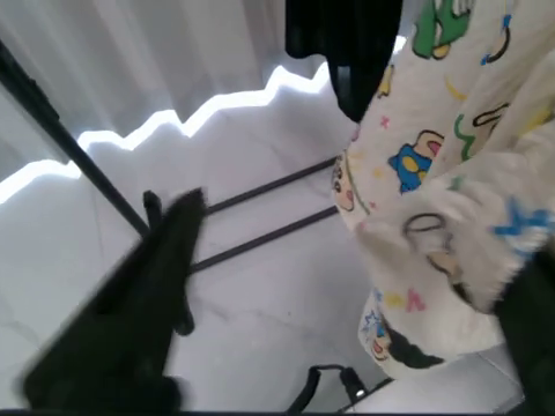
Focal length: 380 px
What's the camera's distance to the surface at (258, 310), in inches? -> 32.1 in
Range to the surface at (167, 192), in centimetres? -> 103.8 cm
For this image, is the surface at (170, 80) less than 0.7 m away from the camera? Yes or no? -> no
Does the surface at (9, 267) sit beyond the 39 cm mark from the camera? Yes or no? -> yes
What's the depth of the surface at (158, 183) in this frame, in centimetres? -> 105.6 cm
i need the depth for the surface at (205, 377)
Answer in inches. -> 29.7 in
